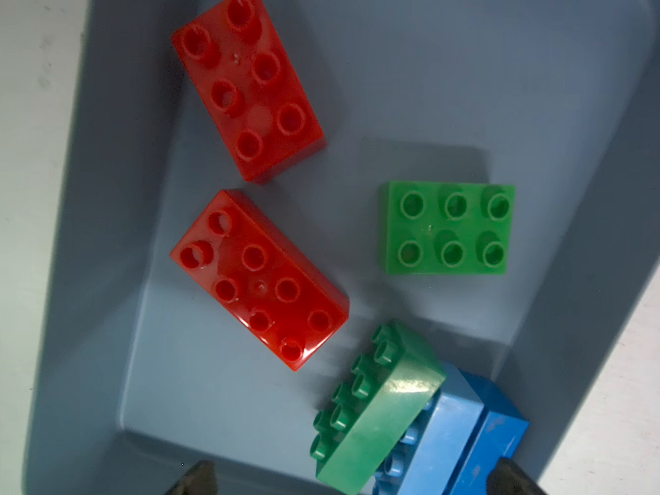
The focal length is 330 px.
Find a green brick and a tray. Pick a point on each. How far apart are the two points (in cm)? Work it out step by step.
Green brick: pixel (380, 406), depth: about 12.5 cm
Tray: pixel (105, 255), depth: about 11.7 cm
Difference in the image plane: about 11.2 cm
Depth difference = 12.5 - 11.7 = 0.8 cm
Total distance = sqrt(difference in the image plane^2 + depth difference^2) = sqrt(11.2^2 + 0.8^2) = 11.2 cm
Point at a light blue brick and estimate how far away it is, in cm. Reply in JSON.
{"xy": [430, 458], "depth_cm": 13.4}
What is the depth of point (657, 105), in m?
0.12
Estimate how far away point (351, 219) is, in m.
0.14
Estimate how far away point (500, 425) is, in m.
0.13
